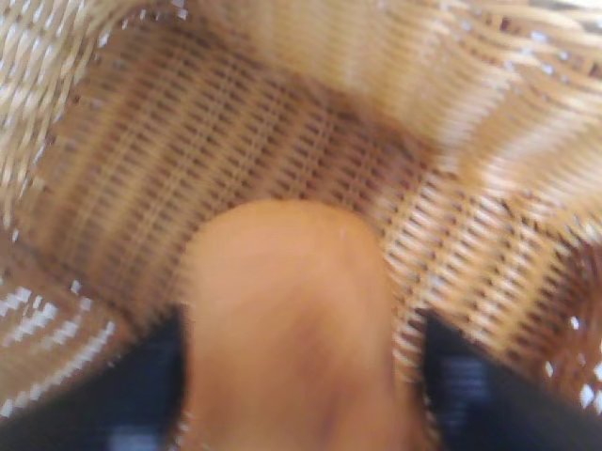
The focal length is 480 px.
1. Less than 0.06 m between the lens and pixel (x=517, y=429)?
no
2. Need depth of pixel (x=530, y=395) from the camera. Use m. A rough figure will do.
0.09 m
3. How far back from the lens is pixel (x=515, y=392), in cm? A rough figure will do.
10 cm
